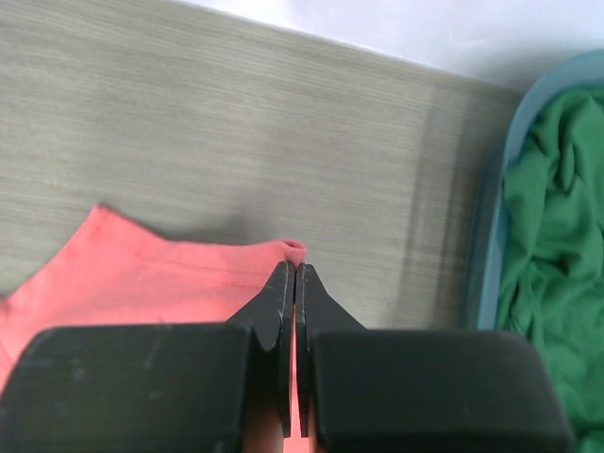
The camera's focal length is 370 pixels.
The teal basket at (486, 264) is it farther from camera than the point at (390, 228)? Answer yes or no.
no
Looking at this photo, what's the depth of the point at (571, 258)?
222 mm
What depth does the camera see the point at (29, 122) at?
244 mm
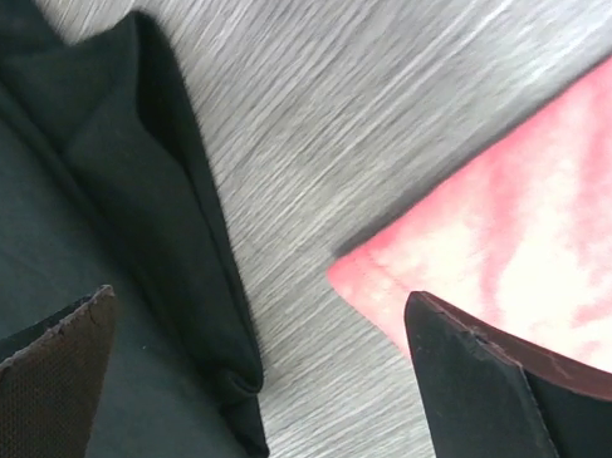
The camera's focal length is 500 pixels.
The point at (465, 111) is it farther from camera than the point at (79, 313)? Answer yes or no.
yes
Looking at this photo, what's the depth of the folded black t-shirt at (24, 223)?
183 mm
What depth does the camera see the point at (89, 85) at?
190 mm
